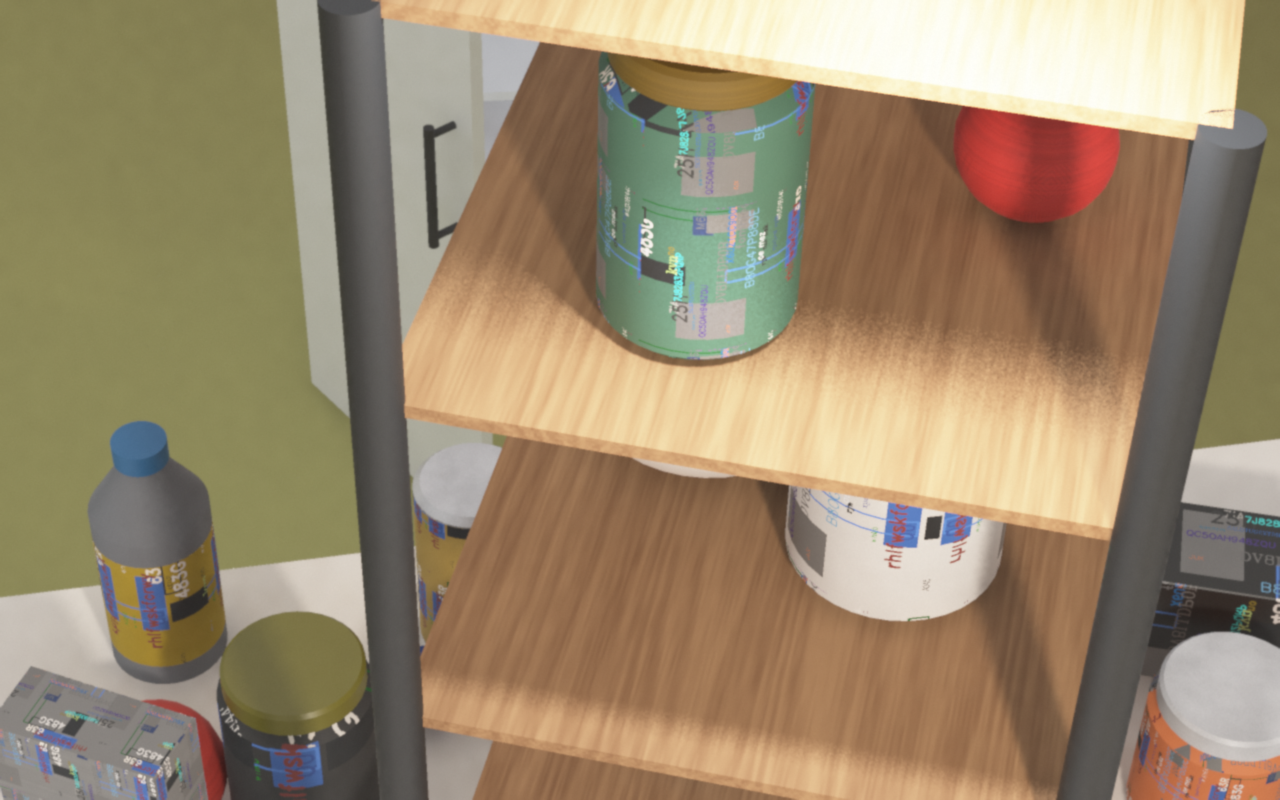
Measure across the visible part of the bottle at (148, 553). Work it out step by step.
Physical size ≈ 6.5 cm
Edge pixels: (96, 562), (214, 542)
Apparent size = sqrt((214 - 96)^2 + (562 - 542)^2) = 120 px
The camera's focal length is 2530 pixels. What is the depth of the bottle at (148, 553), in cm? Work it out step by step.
Distance = focal length * physical size / apparent size = 2530 * 6.5 / 120 = 137.0 cm
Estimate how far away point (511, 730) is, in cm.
98.1
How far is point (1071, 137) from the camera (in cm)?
91.5
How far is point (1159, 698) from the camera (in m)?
1.32
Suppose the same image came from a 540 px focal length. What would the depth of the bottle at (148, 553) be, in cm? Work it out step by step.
Distance = focal length * physical size / apparent size = 540 * 6.5 / 120 = 29.2 cm
